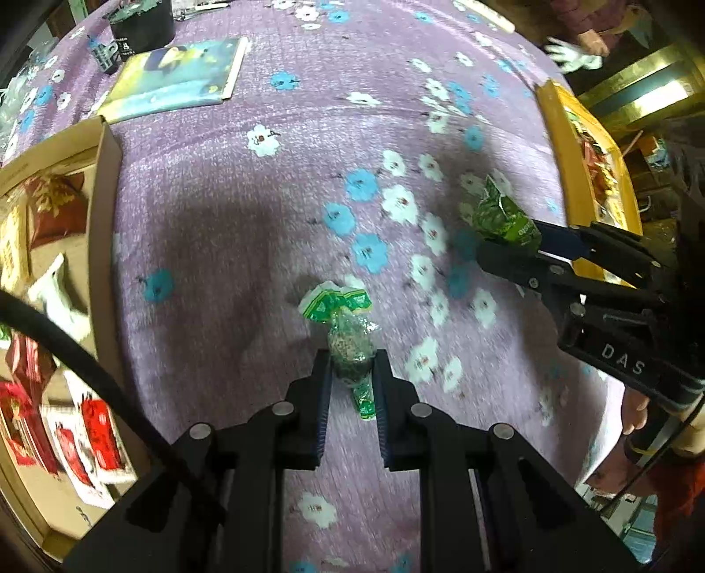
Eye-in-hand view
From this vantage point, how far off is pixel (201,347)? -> 119 millimetres.
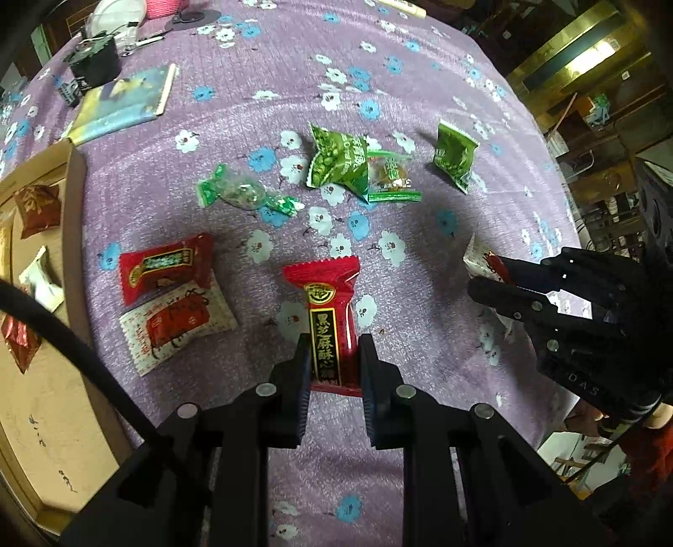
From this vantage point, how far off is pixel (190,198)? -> 150 millimetres.
